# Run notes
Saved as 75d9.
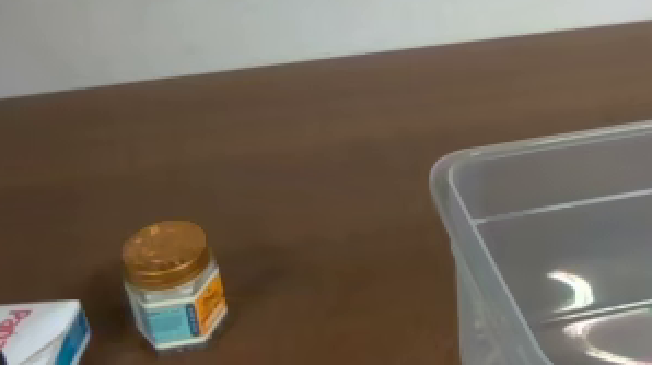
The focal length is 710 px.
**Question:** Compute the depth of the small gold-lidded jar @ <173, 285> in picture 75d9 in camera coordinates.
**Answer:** It's roughly 31.8 cm from the lens.

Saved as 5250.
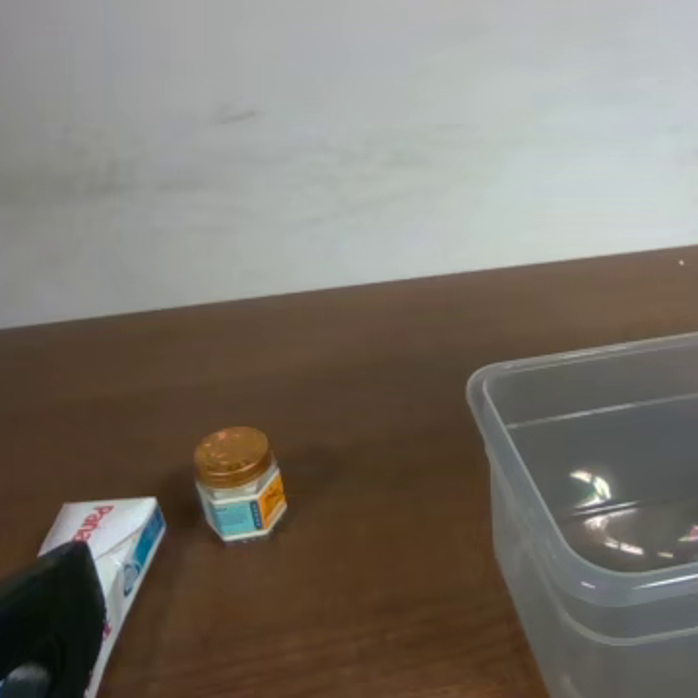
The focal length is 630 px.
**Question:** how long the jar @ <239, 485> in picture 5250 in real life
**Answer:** I'd say 6.0 cm.

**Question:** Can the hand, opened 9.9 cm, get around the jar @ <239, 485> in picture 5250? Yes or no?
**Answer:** Yes

